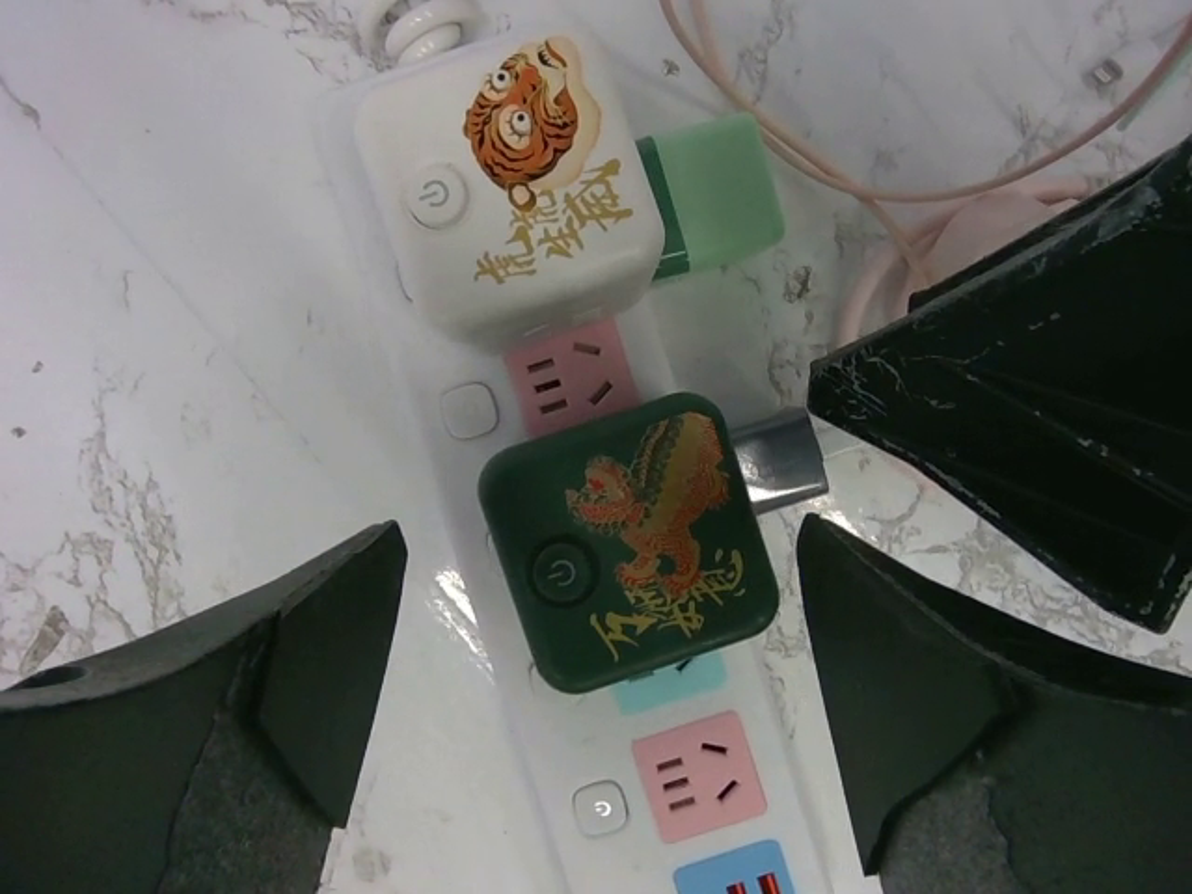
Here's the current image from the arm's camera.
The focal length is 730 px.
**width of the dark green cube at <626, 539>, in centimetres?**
5.4 centimetres

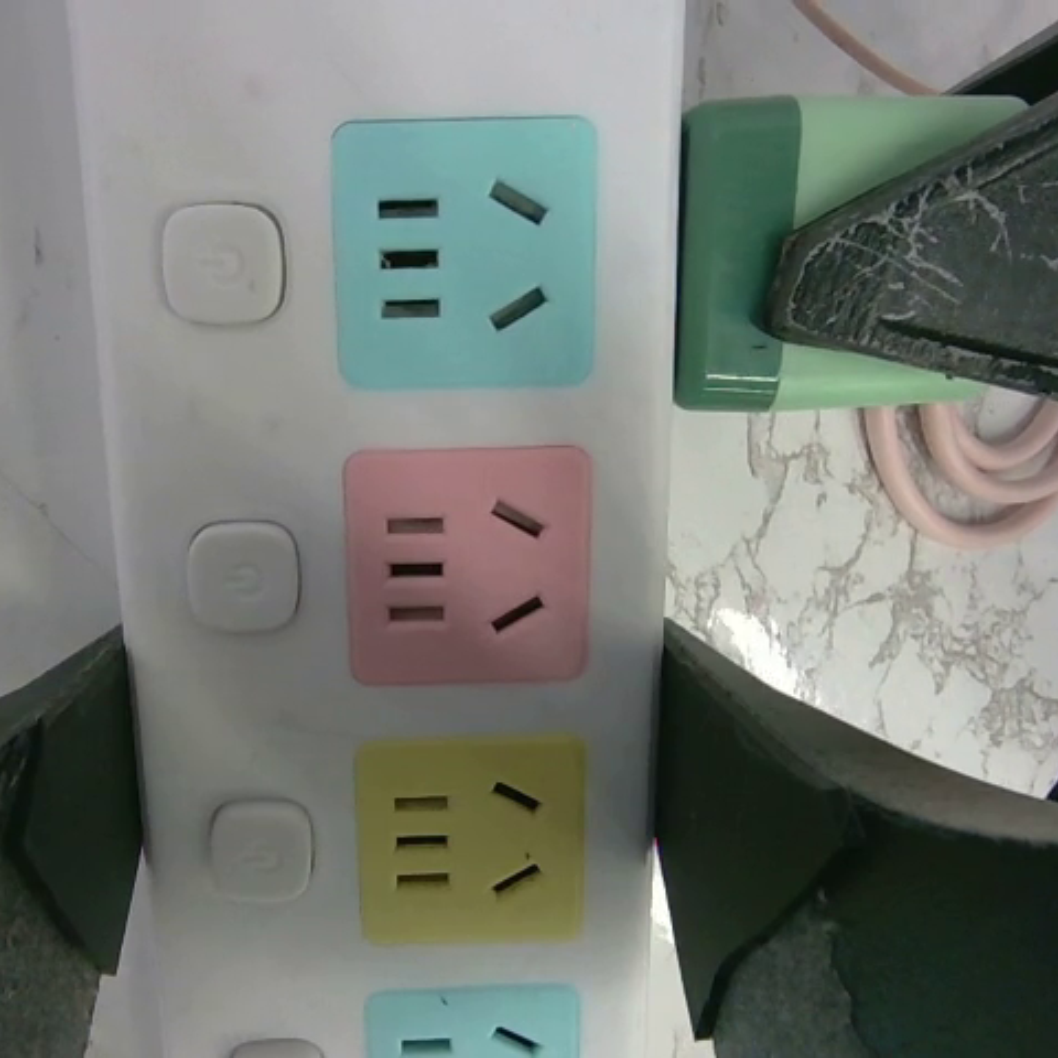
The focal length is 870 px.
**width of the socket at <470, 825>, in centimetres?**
3.3 centimetres

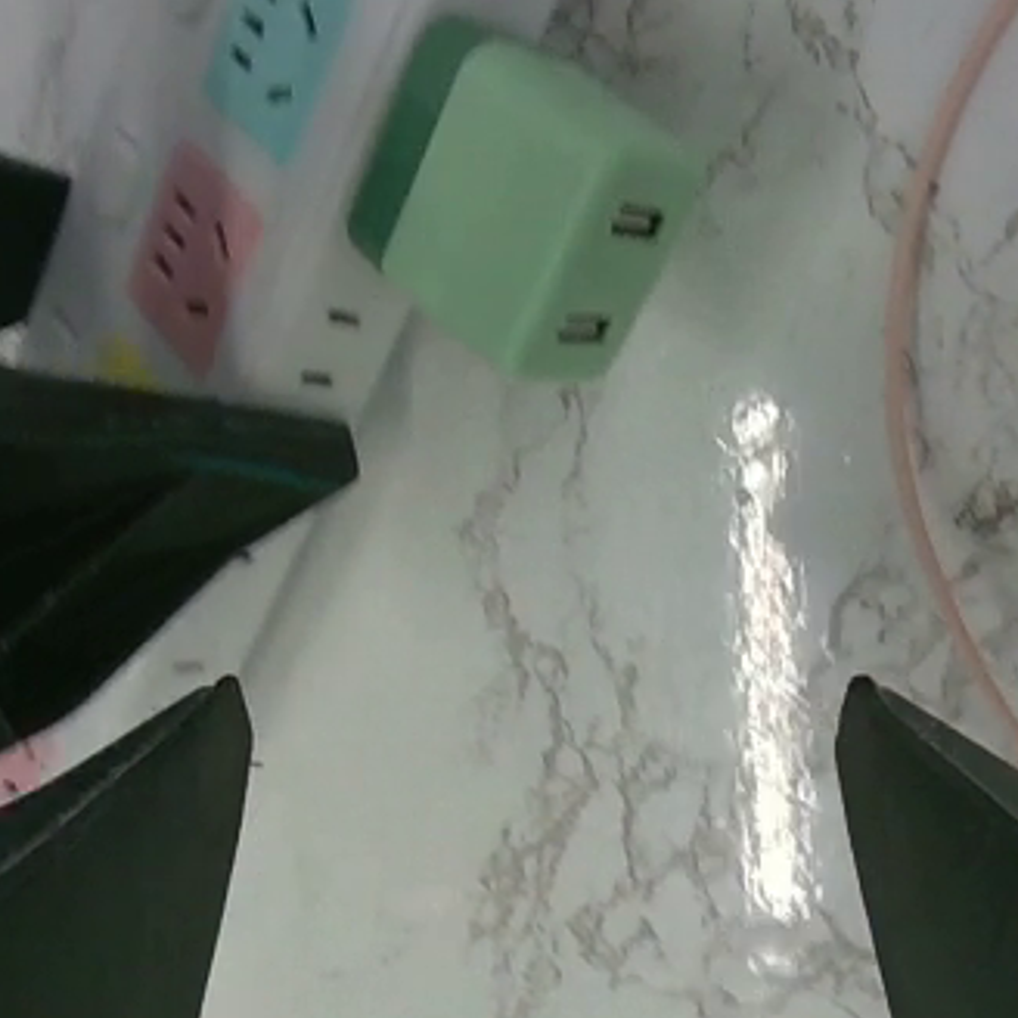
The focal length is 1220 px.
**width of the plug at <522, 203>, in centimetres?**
5.1 centimetres

